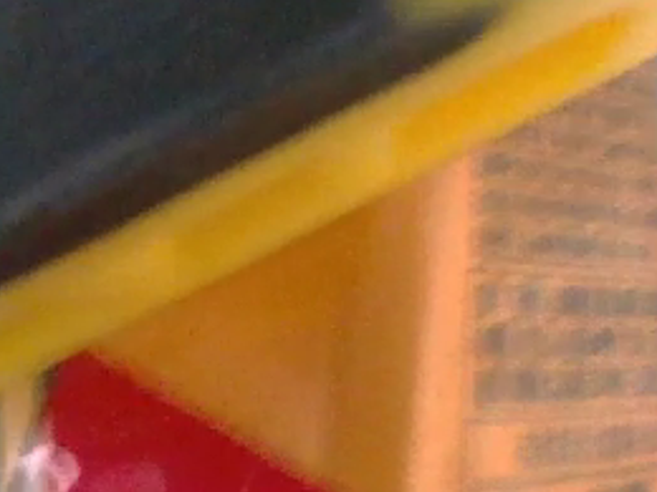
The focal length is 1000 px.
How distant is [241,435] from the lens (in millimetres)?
64

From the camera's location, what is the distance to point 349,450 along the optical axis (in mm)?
64

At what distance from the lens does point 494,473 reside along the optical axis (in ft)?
0.22

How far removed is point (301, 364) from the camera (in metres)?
0.07

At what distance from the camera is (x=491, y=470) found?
66mm

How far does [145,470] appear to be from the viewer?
64mm

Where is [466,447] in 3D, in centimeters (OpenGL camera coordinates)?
(0.9, -1.3, -6.5)

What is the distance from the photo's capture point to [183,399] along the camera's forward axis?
0.06 meters

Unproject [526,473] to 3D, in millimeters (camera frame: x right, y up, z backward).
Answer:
(13, -15, -67)

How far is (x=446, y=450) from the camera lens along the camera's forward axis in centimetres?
6.5

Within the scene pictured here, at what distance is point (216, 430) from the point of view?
0.06 m
